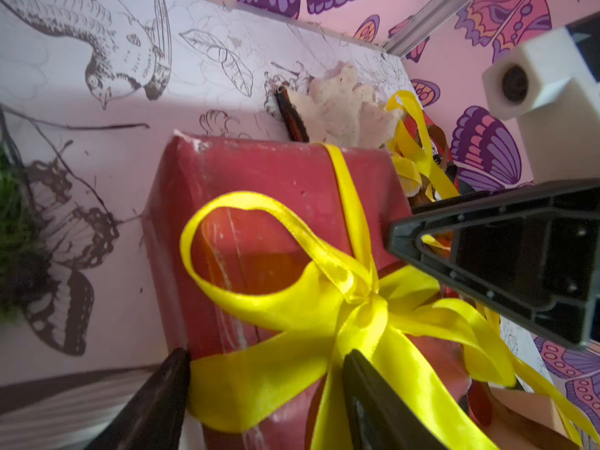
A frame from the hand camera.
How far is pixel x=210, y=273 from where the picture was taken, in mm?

73 mm

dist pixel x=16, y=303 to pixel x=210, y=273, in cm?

8.5 cm

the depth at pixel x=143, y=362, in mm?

112 mm

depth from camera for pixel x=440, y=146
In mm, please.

401 mm

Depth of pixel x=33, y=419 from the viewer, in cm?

8.3 cm

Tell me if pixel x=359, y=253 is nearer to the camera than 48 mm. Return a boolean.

false

